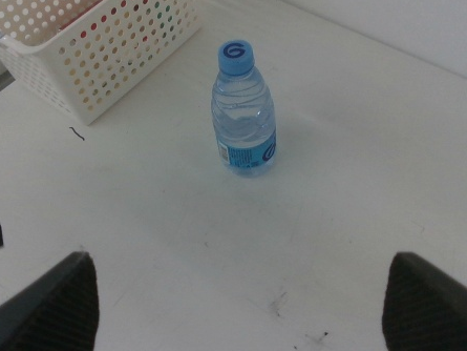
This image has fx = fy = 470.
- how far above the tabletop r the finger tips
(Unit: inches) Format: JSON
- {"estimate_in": 12.9}
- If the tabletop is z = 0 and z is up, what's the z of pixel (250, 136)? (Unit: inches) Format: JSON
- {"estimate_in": 2.9}
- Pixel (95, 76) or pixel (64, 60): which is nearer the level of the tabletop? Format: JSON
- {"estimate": "pixel (95, 76)"}
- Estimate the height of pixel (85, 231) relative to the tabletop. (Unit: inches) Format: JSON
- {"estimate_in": 0.0}
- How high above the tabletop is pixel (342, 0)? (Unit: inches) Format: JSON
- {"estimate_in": 1.5}
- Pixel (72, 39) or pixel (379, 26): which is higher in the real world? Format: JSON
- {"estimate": "pixel (72, 39)"}
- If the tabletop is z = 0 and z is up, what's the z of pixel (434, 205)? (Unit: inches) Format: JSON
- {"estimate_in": 0.0}
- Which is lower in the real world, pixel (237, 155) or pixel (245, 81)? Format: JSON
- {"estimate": "pixel (237, 155)"}
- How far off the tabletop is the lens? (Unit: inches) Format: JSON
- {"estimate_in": 17.5}
